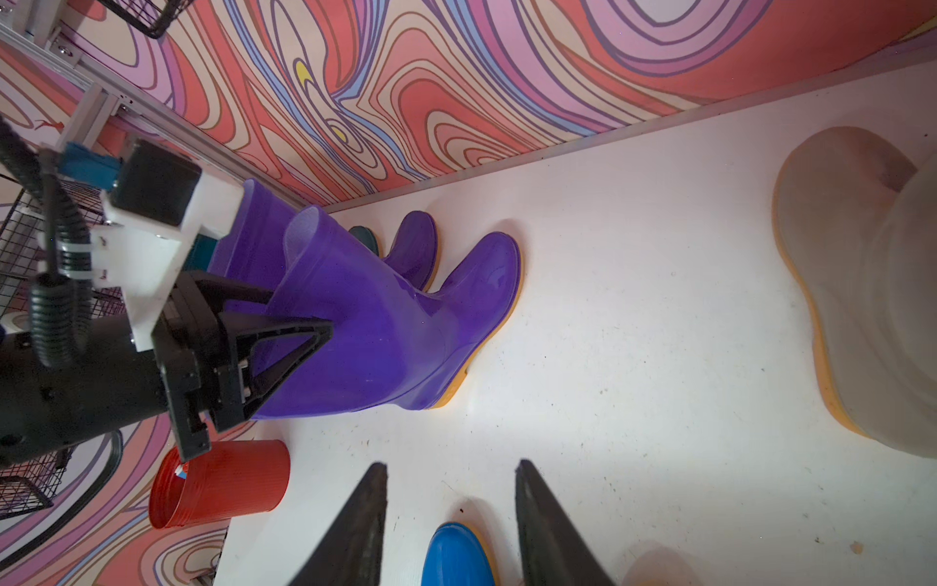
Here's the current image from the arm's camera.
In pixel coordinates, is x of the beige rubber boot seen at column 837, row 218 minus x of the purple rain boot seen at column 408, row 338 negative or positive?
positive
If the purple rain boot seen at column 408, row 338 were slid straight toward the beige rubber boot seen at column 837, row 218, would it move right or left across the image?
right
